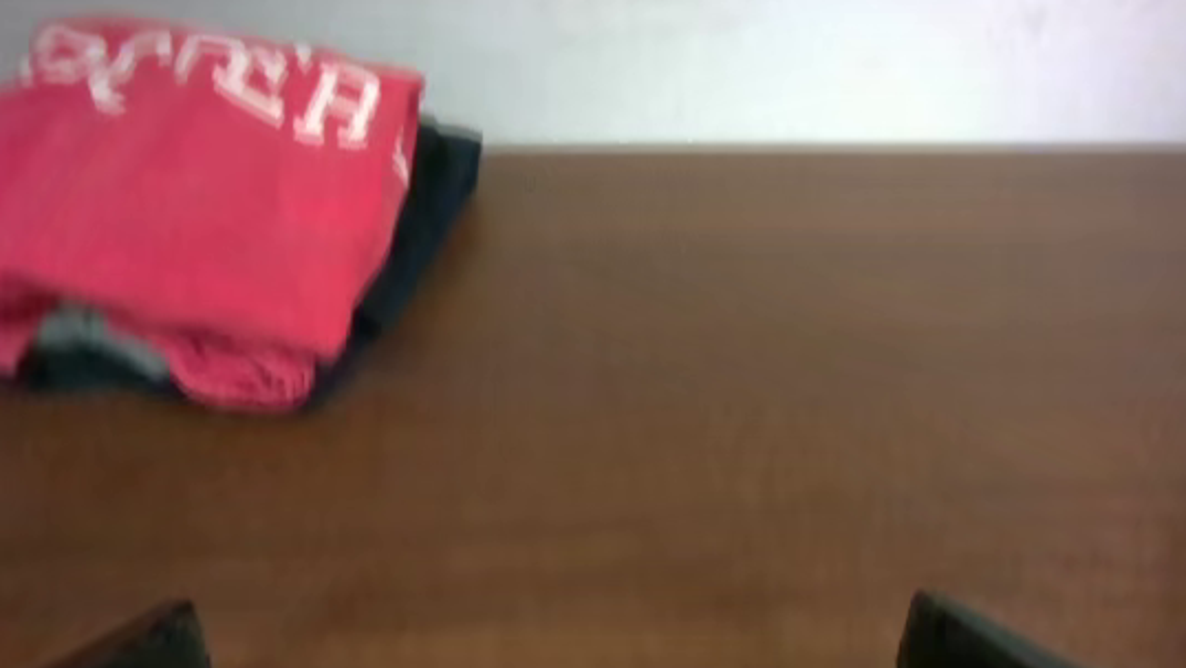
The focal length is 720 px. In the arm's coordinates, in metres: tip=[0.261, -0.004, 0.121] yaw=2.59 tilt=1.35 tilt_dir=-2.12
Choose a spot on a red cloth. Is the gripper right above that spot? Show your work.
Red cloth: pixel (164, 184)
Where the gripper would land: below the image
Offset right in the image: about -0.171 m
Offset up in the image: about 0.240 m
Image right, in the arm's axes = (cos(yaw), sin(yaw)) = (cos(2.59), sin(2.59)) = (-0.852, 0.524)
Image up, in the arm's axes = (-sin(yaw), cos(yaw)) = (-0.524, -0.852)
Move = offset right * image right + offset up * image up = -0.171 * (-0.852, 0.524) + 0.240 * (-0.524, -0.852) = (0.020, -0.294) m
Goal = tip + move = (0.261, -0.004) + (0.020, -0.294) = (0.281, -0.298) m
Length of the move = sqrt(0.020^2 + (-0.294)^2) = 0.295 m
Lined up (within 0.02 m)? 0.295 >= 0.02, so no
